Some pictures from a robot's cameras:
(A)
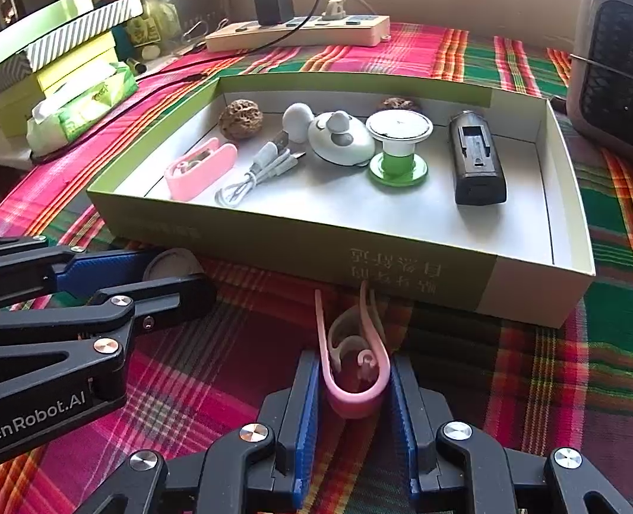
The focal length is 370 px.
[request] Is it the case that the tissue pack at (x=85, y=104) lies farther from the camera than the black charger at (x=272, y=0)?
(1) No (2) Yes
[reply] (1) No
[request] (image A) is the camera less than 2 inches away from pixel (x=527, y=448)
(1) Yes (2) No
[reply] (2) No
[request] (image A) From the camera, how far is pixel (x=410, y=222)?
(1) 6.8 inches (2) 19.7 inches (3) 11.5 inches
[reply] (1) 6.8 inches
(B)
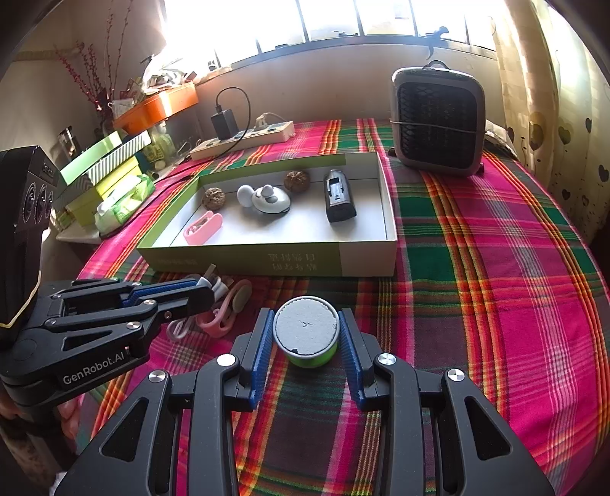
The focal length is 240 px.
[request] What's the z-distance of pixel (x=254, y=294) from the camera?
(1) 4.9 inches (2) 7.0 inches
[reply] (2) 7.0 inches
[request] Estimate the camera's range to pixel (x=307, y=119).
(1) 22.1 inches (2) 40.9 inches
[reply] (1) 22.1 inches
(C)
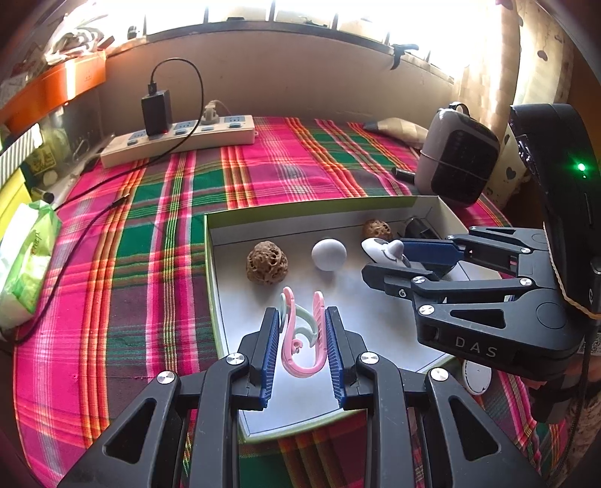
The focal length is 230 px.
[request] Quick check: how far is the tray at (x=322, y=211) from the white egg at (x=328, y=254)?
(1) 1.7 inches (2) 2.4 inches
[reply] (1) 1.7 inches
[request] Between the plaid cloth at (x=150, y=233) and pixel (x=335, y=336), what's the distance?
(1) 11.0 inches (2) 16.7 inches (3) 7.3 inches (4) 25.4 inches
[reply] (3) 7.3 inches
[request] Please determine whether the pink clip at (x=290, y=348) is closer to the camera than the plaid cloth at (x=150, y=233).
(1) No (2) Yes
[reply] (2) Yes
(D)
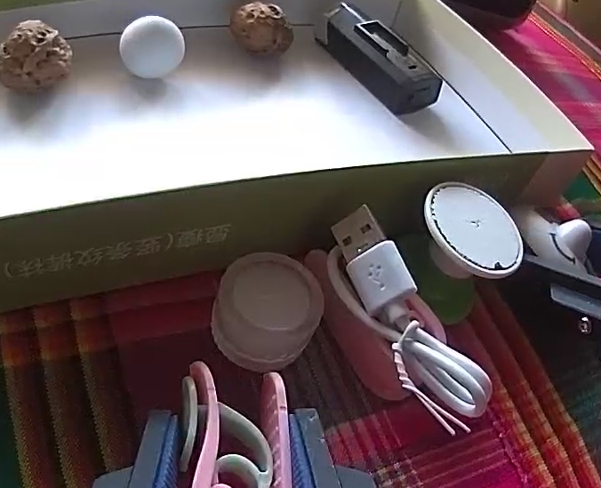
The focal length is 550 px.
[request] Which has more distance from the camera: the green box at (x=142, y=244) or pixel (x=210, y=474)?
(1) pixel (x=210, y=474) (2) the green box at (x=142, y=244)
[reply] (2) the green box at (x=142, y=244)
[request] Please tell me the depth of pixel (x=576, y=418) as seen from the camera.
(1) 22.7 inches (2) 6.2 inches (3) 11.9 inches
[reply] (2) 6.2 inches
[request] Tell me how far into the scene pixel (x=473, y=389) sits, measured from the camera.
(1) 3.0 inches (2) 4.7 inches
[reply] (2) 4.7 inches
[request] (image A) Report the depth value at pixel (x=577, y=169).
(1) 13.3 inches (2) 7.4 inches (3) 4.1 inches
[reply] (2) 7.4 inches
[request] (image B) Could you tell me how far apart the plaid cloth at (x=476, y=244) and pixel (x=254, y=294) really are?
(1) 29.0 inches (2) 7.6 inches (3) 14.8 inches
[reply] (2) 7.6 inches
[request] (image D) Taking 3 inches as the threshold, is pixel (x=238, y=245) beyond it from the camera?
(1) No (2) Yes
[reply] (2) Yes
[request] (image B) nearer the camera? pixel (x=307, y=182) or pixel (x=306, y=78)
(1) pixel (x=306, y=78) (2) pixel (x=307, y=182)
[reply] (2) pixel (x=307, y=182)
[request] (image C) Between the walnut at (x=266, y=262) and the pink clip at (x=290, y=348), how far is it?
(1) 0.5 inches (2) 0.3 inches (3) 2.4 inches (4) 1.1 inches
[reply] (3) 2.4 inches
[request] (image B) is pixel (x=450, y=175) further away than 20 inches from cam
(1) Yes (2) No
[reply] (2) No
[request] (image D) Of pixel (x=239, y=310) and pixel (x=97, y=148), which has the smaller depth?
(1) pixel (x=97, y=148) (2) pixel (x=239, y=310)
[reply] (2) pixel (x=239, y=310)
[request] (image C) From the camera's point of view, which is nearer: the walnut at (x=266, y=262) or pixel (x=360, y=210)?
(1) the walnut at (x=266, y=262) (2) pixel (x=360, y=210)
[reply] (1) the walnut at (x=266, y=262)
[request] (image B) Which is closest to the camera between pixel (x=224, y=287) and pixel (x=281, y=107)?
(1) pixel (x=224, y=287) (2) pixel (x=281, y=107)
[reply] (1) pixel (x=224, y=287)
